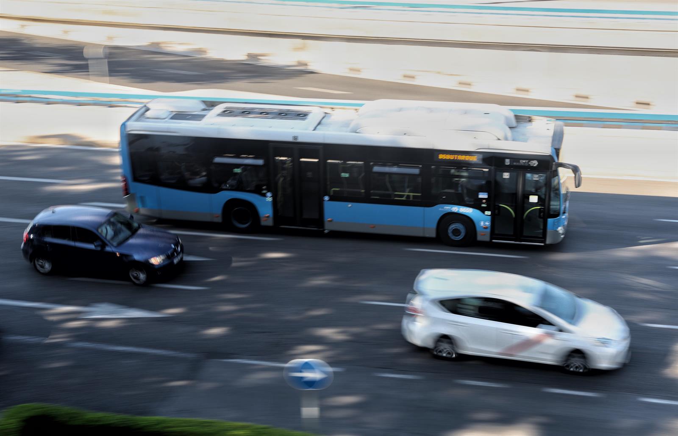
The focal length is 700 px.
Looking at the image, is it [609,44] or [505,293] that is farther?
[609,44]

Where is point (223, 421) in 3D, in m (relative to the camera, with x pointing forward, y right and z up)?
(9.33, -1.55, -2.72)

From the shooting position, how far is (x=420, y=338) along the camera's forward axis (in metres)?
12.2

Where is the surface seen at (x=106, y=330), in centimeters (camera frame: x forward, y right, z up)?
(1348, -447, -217)

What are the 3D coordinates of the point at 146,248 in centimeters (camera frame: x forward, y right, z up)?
(1539, -424, -67)

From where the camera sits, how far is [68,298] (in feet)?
48.5

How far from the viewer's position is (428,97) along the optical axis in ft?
108

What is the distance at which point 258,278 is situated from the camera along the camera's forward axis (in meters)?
15.7

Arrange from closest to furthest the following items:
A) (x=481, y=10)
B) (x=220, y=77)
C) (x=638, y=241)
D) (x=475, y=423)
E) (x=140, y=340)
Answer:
(x=475, y=423) < (x=140, y=340) < (x=638, y=241) < (x=220, y=77) < (x=481, y=10)

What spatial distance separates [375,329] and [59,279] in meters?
7.39

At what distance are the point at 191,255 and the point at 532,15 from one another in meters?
34.3

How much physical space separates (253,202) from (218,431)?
976 cm

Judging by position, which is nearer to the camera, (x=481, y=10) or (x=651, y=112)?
(x=651, y=112)

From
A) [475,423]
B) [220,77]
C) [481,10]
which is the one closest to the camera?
[475,423]

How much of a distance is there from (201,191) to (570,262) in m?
9.43

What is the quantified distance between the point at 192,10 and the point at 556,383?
140ft

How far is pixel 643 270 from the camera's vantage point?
1591cm

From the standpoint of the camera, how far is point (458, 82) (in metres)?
35.8

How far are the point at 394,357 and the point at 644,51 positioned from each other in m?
34.8

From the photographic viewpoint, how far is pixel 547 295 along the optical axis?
1217 centimetres

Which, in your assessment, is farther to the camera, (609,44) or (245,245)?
(609,44)

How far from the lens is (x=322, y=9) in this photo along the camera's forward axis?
47.8 metres

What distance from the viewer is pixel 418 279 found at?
42.1 feet
